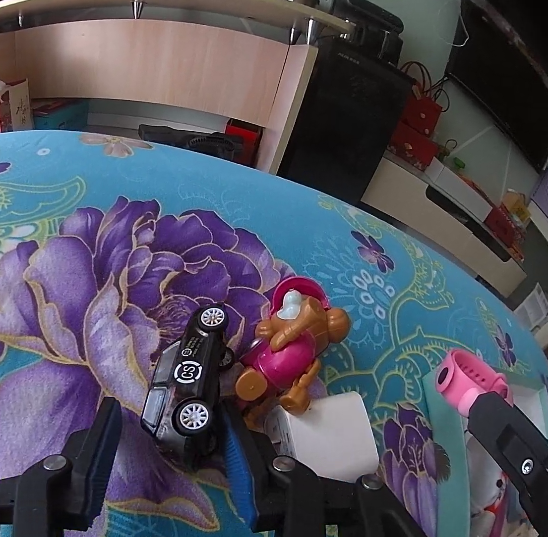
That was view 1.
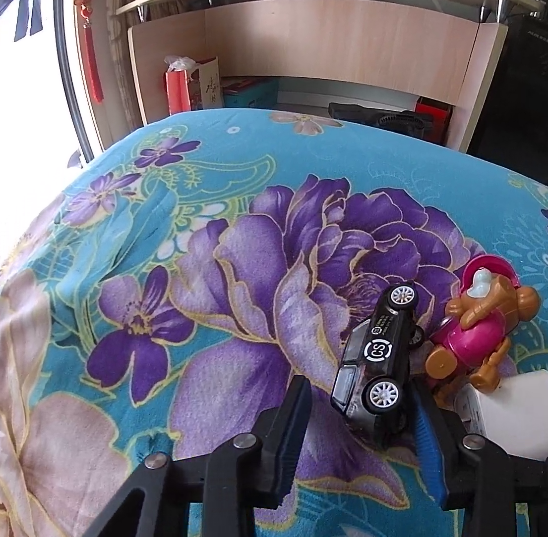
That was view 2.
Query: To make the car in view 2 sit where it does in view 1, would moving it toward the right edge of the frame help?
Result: no
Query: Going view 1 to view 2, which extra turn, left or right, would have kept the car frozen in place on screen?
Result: right
